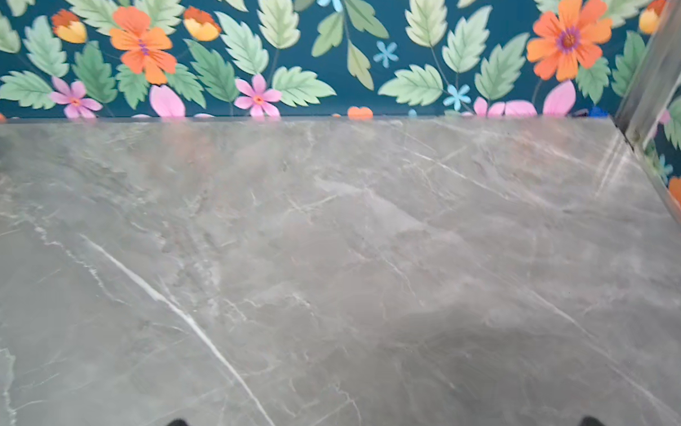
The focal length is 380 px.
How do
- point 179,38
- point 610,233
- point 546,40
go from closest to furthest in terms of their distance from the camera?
point 610,233, point 546,40, point 179,38

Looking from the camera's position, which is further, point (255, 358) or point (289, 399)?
point (255, 358)

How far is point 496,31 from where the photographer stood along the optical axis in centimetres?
38.8

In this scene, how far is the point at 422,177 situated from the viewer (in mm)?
390

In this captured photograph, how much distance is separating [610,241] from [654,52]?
216 millimetres

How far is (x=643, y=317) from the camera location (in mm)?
261

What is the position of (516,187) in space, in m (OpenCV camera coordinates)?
(0.179, -0.025, 0.368)

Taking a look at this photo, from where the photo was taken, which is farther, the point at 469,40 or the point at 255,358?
the point at 469,40

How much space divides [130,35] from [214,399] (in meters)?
0.40

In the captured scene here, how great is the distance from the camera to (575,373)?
9.51 inches

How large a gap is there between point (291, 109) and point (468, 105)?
21.7 centimetres

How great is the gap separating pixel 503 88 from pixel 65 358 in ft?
1.55

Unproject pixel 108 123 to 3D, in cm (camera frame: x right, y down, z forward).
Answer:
(-28.9, -10.6, 51.3)

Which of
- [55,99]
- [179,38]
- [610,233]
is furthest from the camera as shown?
[55,99]

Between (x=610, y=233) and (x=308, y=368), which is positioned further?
(x=610, y=233)

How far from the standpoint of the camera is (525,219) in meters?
0.34

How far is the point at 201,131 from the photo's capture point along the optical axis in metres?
0.49

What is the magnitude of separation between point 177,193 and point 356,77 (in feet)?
0.75

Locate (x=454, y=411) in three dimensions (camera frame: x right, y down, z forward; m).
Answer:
(0.074, 0.120, 0.237)

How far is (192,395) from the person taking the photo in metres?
0.27

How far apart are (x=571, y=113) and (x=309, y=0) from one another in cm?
32.6

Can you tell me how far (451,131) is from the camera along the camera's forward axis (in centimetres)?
44.0

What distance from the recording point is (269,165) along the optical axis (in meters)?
0.43
